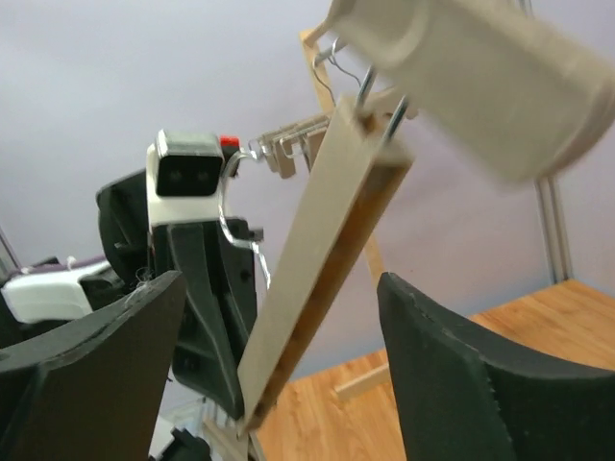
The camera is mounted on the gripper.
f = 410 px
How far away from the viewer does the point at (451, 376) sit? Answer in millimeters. 81 mm
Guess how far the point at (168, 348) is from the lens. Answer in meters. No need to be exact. 0.13 m
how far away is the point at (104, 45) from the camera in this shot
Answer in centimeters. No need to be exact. 68 cm
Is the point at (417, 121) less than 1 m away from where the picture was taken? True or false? true
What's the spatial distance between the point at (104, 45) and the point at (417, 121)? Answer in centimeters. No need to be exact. 57 cm
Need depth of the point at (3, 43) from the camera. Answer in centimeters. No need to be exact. 66 cm
